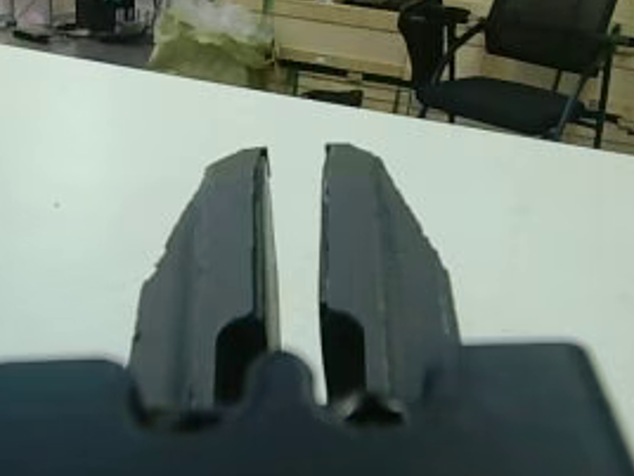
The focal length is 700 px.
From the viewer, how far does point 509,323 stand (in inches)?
14.30

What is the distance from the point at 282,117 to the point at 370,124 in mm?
85

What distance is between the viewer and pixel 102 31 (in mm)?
4444

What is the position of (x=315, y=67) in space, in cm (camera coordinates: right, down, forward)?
(-0.5, -72.6, 294.8)

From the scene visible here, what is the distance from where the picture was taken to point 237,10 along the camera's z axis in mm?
2776

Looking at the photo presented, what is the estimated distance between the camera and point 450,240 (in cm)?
44.8

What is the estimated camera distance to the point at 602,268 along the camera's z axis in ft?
1.426

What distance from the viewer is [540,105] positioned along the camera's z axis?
230.4 centimetres

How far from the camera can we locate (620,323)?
14.85 inches

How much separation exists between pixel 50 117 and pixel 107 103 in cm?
7.1

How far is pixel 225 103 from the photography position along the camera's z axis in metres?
0.696

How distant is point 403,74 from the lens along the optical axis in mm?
2806

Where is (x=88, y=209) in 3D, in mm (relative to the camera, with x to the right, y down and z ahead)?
(-141, -18, 430)

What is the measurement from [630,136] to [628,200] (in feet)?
7.626

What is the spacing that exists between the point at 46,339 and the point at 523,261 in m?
0.277

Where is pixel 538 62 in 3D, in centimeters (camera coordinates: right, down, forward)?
(76.6, -60.7, 241.7)
